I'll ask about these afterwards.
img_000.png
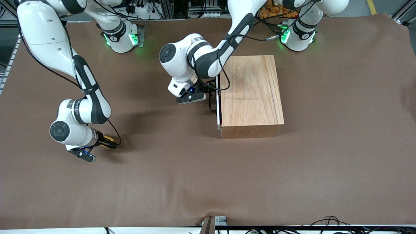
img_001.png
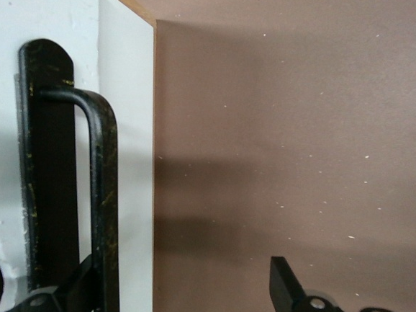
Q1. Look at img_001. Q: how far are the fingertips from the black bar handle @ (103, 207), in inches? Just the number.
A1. 2.9

